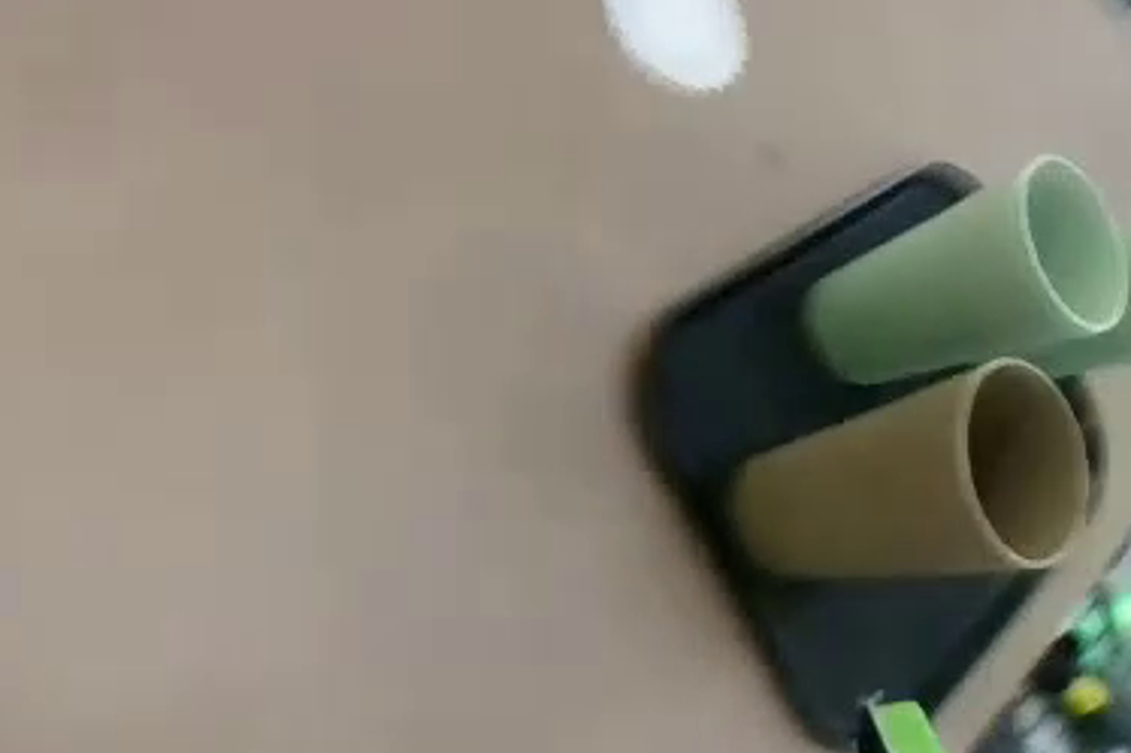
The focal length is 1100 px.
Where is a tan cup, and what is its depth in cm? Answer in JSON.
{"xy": [954, 479], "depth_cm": 40.5}
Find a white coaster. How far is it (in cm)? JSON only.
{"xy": [672, 10], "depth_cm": 57.8}
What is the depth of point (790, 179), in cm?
60.1
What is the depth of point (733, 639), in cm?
51.7
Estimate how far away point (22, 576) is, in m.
0.36
